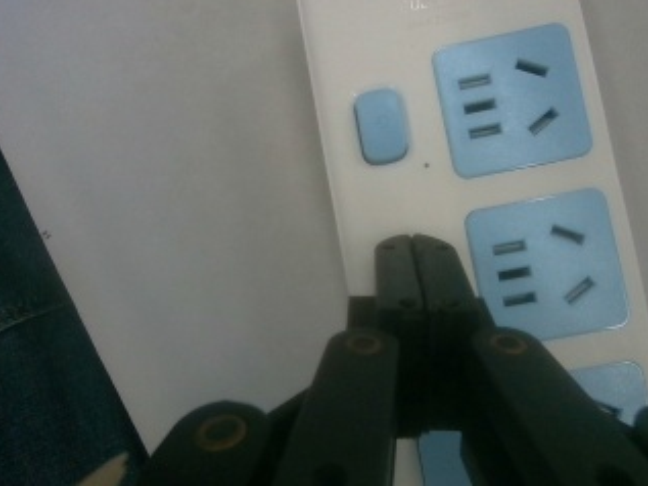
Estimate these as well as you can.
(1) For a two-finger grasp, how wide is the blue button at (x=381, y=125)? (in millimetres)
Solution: 12 mm
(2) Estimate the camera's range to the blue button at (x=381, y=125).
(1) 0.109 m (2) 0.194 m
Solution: 1
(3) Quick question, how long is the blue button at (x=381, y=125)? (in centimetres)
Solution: 1.8 cm
